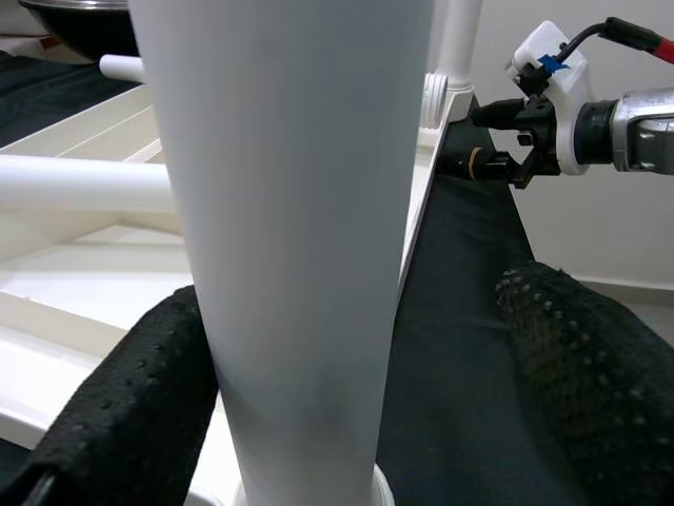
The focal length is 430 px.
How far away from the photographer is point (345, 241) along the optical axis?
0.063 m

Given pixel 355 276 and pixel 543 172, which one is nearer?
pixel 355 276

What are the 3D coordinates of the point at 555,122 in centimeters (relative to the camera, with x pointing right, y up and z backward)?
(18.4, 11.4, -35.6)

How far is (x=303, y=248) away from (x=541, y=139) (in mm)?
371

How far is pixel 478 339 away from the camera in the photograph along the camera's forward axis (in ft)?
0.887

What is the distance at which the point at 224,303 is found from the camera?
0.223ft

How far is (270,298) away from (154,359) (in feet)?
0.067

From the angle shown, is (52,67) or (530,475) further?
(52,67)

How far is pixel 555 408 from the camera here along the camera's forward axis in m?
0.074

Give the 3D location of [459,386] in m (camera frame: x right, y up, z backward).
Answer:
(0.070, -0.073, -0.244)

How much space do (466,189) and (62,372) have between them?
346mm

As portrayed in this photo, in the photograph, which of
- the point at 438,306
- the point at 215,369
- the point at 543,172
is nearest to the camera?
the point at 215,369

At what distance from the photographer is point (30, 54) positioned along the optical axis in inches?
25.94

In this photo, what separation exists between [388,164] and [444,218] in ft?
1.050

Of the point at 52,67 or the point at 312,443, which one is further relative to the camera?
the point at 52,67

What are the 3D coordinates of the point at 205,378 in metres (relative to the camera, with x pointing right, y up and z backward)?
(-0.023, -0.021, -0.074)

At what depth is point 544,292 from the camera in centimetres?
8.1

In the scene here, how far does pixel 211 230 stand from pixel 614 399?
0.064 m

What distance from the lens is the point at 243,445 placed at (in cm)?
9.0

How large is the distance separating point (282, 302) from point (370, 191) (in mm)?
21

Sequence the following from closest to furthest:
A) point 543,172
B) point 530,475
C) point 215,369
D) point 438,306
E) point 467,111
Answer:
point 215,369 < point 530,475 < point 438,306 < point 543,172 < point 467,111

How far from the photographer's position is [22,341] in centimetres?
24.1

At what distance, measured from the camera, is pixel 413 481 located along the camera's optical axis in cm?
20.3
